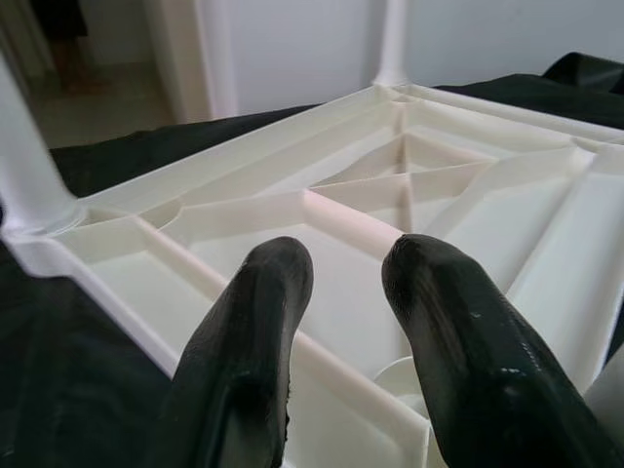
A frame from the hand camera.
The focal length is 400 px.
What is the Euclidean distance between the surface at (423, 363) and the surface at (366, 166) (cm)? No need to be exact. Answer in JSON.

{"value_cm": 30}

What's the distance from my viewpoint to the surface at (389, 113) (cm)? No need to be exact. Answer in JSON.

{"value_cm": 44}

Camera-wise, the surface at (516, 136) or the surface at (95, 353), which is closer? Answer in JSON.

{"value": "surface at (95, 353)"}

the surface at (366, 166) further than 21 centimeters from cam
Answer in JSON.

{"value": true}

Check whether the distance from the camera to the surface at (101, 266) exceeds 40 centimeters. Answer in JSON.

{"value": false}

